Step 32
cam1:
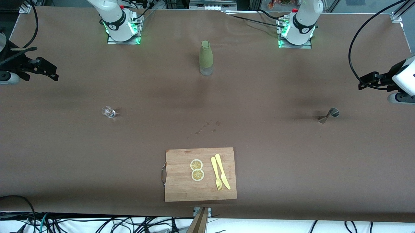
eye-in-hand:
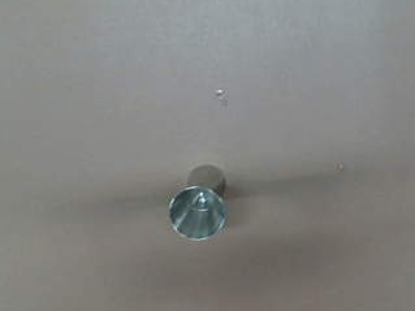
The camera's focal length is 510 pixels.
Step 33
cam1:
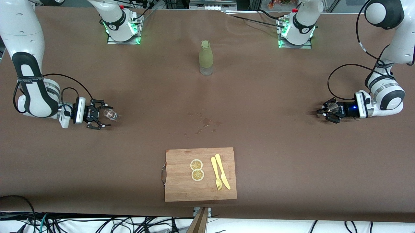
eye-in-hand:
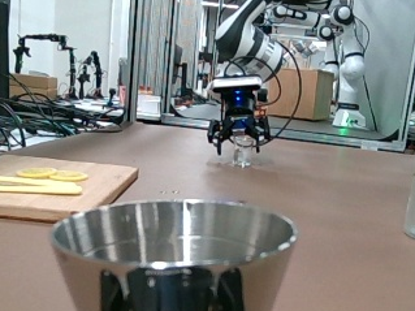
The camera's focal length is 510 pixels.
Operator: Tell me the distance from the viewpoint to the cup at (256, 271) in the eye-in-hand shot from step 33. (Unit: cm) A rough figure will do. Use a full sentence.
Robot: The camera sees the cup at (256, 271) in the eye-in-hand shot from step 33 at a depth of 8 cm.
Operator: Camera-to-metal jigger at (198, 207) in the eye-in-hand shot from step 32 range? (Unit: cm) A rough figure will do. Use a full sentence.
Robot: The camera sees the metal jigger at (198, 207) in the eye-in-hand shot from step 32 at a depth of 43 cm.
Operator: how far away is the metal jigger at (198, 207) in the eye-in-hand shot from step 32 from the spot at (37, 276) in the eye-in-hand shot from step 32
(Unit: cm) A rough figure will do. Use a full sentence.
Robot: The distance separating the spot at (37, 276) in the eye-in-hand shot from step 32 and the metal jigger at (198, 207) in the eye-in-hand shot from step 32 is roughly 26 cm.
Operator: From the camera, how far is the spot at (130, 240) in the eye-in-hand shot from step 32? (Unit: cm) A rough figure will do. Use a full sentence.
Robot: Judging by eye, the spot at (130, 240) in the eye-in-hand shot from step 32 is 56 cm from the camera.
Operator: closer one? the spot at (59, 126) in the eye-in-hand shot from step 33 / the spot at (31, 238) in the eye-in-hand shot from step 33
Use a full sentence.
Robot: Measured from the camera, the closer of the spot at (59, 126) in the eye-in-hand shot from step 33 and the spot at (31, 238) in the eye-in-hand shot from step 33 is the spot at (31, 238) in the eye-in-hand shot from step 33.
